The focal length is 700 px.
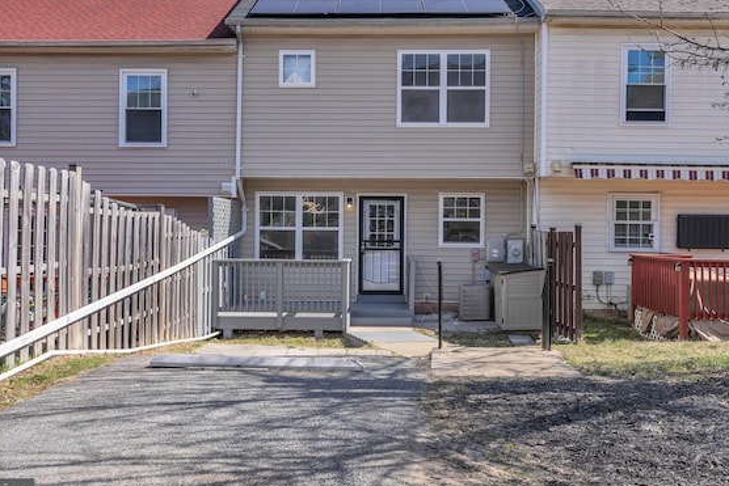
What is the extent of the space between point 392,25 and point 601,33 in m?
3.83

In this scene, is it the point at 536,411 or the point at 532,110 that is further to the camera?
the point at 532,110

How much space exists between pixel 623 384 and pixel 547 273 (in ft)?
11.1

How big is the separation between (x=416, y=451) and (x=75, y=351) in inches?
162

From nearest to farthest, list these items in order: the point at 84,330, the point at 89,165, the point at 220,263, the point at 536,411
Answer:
the point at 536,411 → the point at 84,330 → the point at 220,263 → the point at 89,165

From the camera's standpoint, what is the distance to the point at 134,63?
13571mm

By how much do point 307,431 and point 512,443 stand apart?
4.43ft

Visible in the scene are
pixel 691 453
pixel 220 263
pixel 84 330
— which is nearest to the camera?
pixel 691 453

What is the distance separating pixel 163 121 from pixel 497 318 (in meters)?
7.38

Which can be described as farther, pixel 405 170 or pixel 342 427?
pixel 405 170

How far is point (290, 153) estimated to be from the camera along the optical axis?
13.5 m

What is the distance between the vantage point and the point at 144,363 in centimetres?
703

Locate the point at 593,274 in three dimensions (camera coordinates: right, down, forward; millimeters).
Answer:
(4297, 589, 13195)

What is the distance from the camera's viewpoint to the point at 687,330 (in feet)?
34.2

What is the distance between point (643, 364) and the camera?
7503mm

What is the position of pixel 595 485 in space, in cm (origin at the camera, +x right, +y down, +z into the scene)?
(126, 132, 385)

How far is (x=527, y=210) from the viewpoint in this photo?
13.6 meters

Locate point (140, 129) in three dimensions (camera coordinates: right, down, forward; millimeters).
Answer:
(-4377, -2235, 13683)

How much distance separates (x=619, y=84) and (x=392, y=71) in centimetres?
422

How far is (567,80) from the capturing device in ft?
42.0

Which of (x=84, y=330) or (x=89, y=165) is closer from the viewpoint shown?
(x=84, y=330)

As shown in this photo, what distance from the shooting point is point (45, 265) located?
6.55 m

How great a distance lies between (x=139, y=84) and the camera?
44.8ft
